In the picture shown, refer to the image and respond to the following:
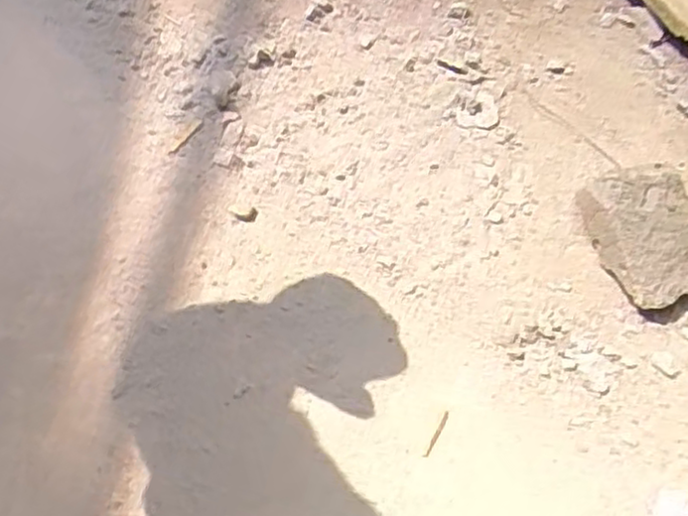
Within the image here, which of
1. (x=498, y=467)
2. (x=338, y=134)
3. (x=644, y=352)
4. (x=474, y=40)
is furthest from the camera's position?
(x=474, y=40)

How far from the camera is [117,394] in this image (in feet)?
1.56

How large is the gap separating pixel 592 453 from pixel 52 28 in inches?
22.05

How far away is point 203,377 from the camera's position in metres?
0.48

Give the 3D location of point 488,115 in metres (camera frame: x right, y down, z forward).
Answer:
(0.122, -0.120, 0.629)

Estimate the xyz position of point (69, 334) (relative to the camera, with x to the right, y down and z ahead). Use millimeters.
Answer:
(-182, 51, 498)

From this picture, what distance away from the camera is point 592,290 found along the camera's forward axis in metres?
0.54

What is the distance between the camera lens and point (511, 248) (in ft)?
1.81

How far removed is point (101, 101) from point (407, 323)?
31.6 cm

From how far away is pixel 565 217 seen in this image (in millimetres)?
572

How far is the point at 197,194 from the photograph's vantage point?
0.57 metres

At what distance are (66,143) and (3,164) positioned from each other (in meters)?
0.05

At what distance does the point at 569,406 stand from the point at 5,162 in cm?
45.1

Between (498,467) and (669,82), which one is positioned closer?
(498,467)

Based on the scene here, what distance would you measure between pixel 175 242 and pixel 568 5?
0.45 m

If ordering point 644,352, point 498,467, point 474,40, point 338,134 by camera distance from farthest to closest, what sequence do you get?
point 474,40 → point 338,134 → point 644,352 → point 498,467

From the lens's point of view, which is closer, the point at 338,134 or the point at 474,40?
the point at 338,134

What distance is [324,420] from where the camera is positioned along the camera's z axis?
47.5 centimetres

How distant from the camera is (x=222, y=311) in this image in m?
0.51

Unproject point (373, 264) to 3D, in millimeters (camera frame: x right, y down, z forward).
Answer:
(21, 5, 540)

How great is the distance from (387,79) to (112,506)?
0.41 meters

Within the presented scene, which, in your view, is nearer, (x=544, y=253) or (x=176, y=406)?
(x=176, y=406)

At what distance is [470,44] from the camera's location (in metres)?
0.68
